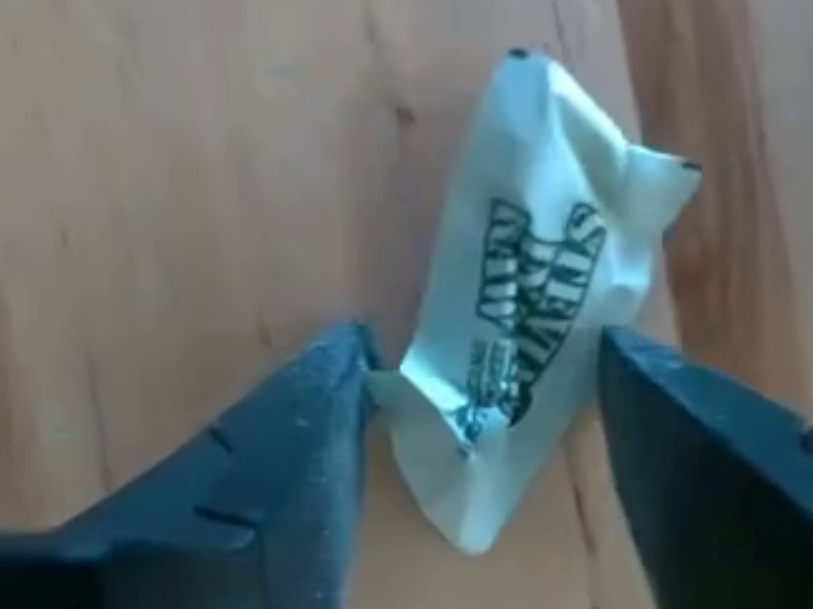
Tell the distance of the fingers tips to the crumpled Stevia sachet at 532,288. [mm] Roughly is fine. approximately 19 millimetres
